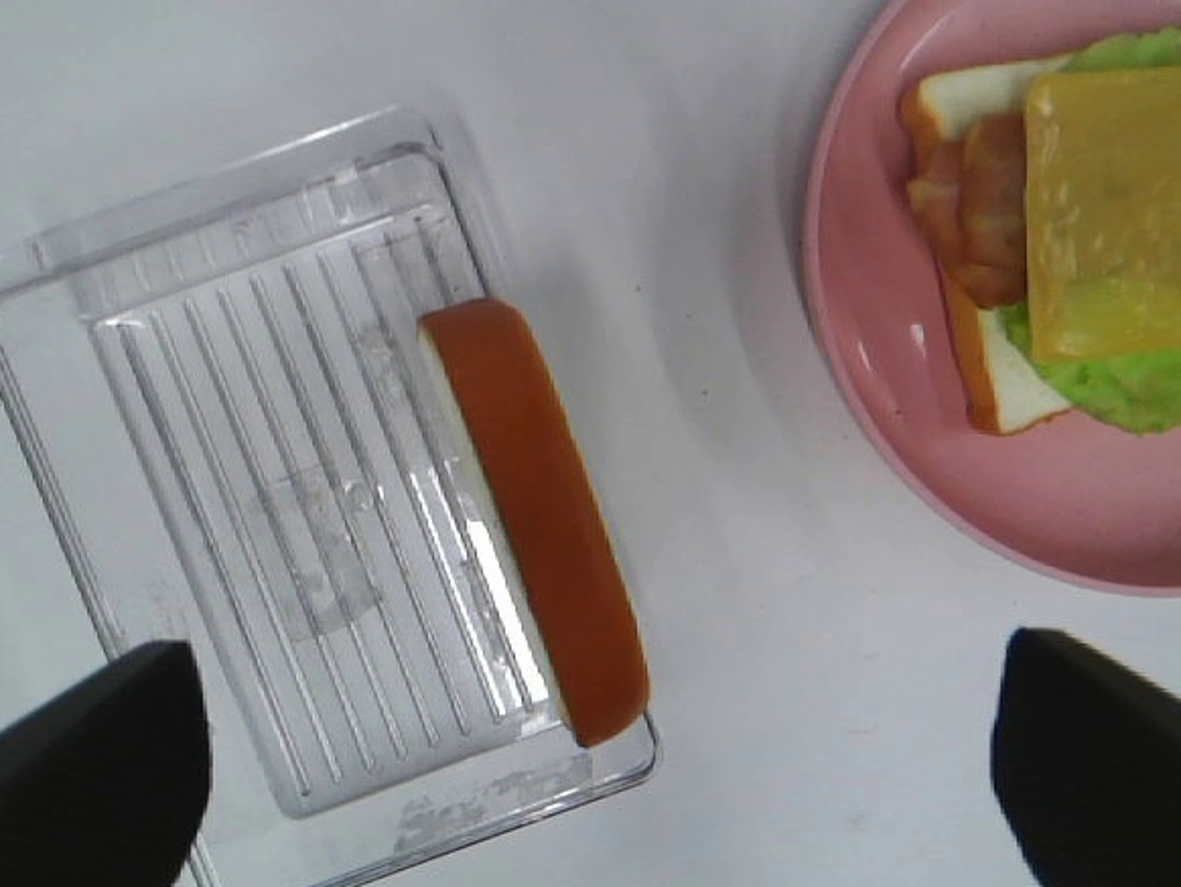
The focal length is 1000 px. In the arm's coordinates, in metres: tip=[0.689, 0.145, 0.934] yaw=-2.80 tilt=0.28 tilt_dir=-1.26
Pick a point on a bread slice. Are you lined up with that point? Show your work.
Bread slice: at (1007, 396)
Going straight down, the gripper lands at: (589, 579)
Error right in the image: about 0.126 m
Error up in the image: about 0.032 m
Image right, in the arm's axes = (cos(yaw), sin(yaw)) = (cos(-2.80), sin(-2.80)) = (-0.942, -0.335)
Image up, in the arm's axes = (-sin(yaw), cos(yaw)) = (0.335, -0.942)
Move = error right * image right + error up * image up = 0.126 * (-0.942, -0.335) + 0.032 * (0.335, -0.942) = (-0.108, -0.072) m
Target = tip + move = (0.689, 0.145) + (-0.108, -0.072) = (0.581, 0.073) m
Length of the move = sqrt((-0.108)^2 + (-0.072)^2) = 0.130 m
Lined up (within 0.02 m)? 0.130 >= 0.02, so no
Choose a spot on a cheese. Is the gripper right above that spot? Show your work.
Cheese: at (1139, 193)
Going straight down, the gripper lands at: (589, 579)
Error right in the image: about 0.156 m
Error up in the image: about 0.090 m
Image right, in the arm's axes = (cos(yaw), sin(yaw)) = (cos(-2.80), sin(-2.80)) = (-0.942, -0.335)
Image up, in the arm's axes = (-sin(yaw), cos(yaw)) = (0.335, -0.942)
Move = error right * image right + error up * image up = 0.156 * (-0.942, -0.335) + 0.090 * (0.335, -0.942) = (-0.117, -0.137) m
Target = tip + move = (0.689, 0.145) + (-0.117, -0.137) = (0.572, 0.008) m
Length of the move = sqrt((-0.117)^2 + (-0.137)^2) = 0.180 m
Lined up (within 0.02 m)? 0.180 >= 0.02, so no
